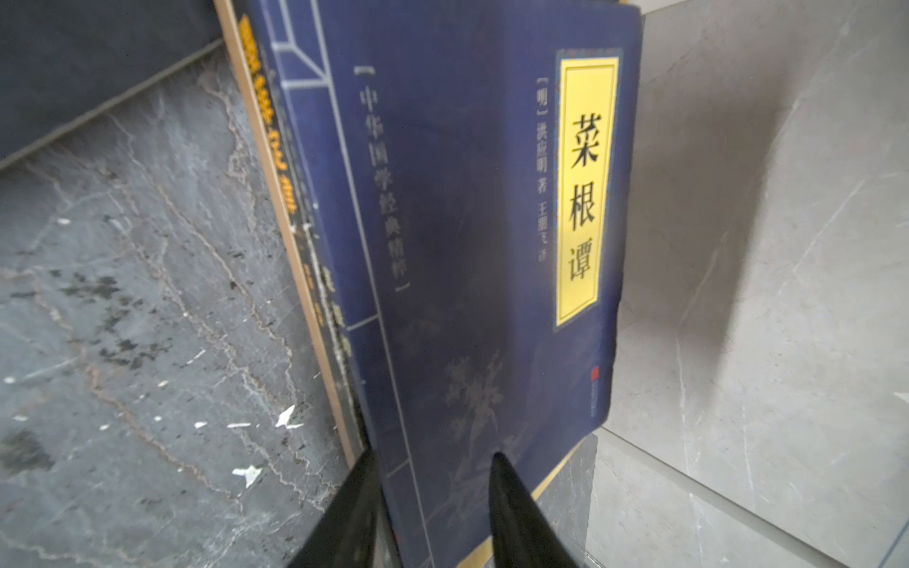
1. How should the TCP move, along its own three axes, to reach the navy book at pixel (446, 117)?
right by 5 millimetres, then up by 87 millimetres, then forward by 30 millimetres
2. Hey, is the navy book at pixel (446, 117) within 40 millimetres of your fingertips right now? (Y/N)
N
